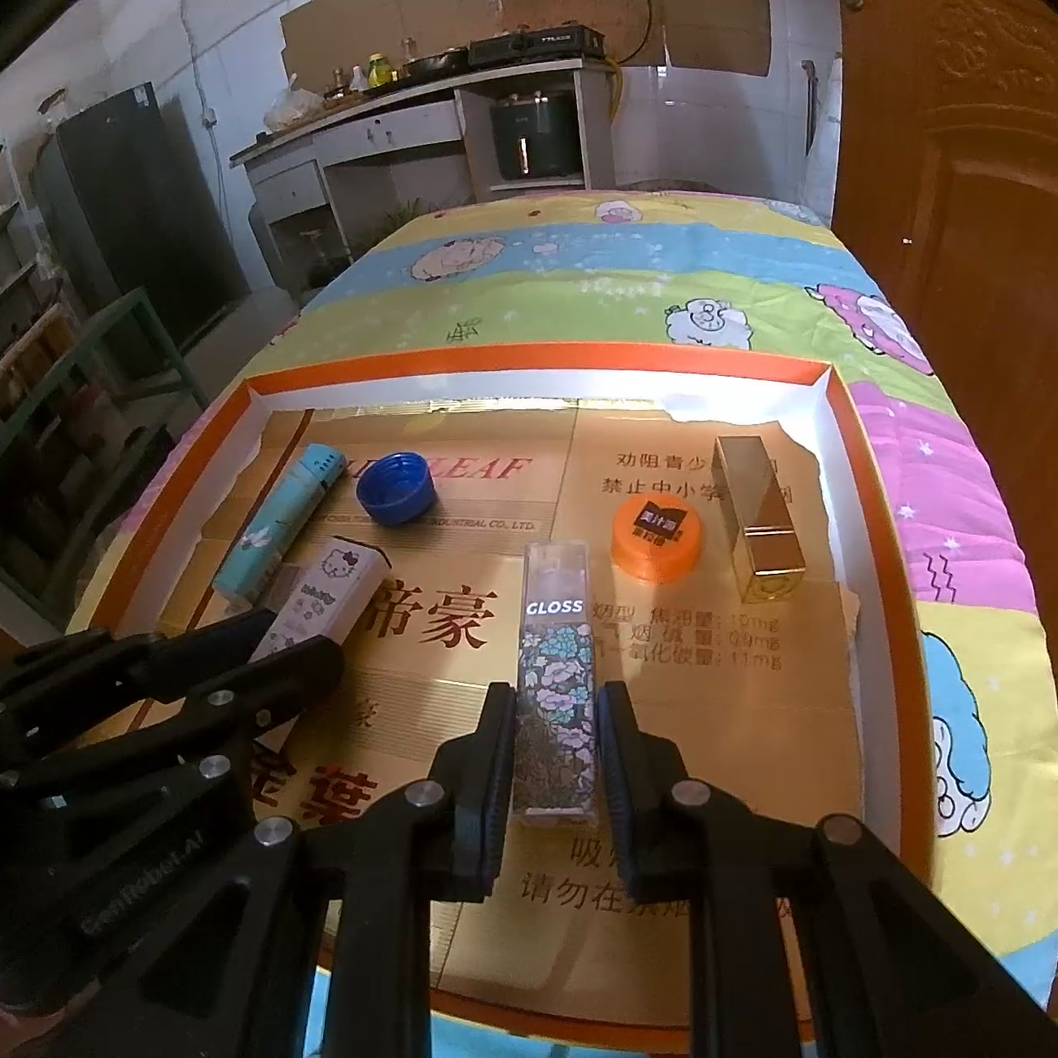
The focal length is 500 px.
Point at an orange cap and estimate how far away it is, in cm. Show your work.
Position in the image: (657, 539)
Edges: (611, 534), (701, 542)
Size in the image = √((701 - 611)² + (542 - 534)²) = 90 px
True size ≈ 2.9 cm
Distance = focal length × true size / size in the image = 500 × 2.9 / 90 = 16.1 cm
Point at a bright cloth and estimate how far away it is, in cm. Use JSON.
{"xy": [647, 245], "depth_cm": 33.6}
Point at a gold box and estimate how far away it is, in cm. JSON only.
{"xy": [761, 513], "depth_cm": 15.1}
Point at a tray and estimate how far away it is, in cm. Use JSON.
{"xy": [850, 456], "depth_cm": 15.7}
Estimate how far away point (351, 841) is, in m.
0.07
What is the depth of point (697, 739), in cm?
13.0
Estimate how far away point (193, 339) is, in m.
1.81
